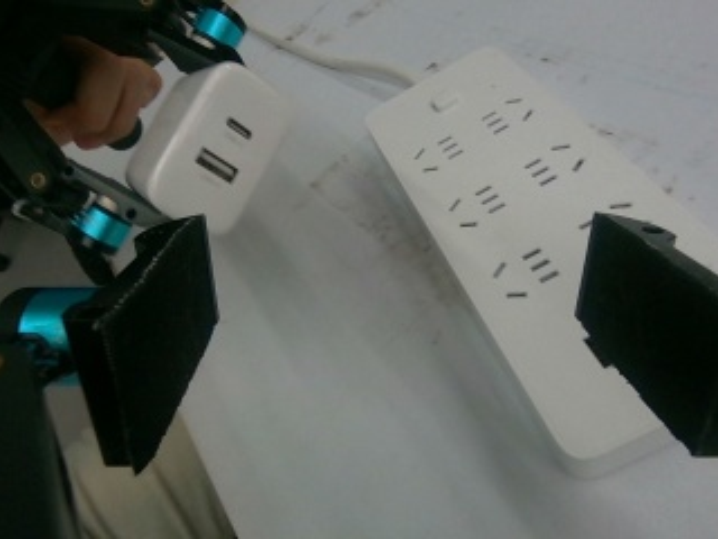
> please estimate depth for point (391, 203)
roughly 283mm
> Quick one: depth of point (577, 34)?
roughly 299mm
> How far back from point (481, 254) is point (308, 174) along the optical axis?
roughly 120mm
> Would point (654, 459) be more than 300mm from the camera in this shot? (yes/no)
no
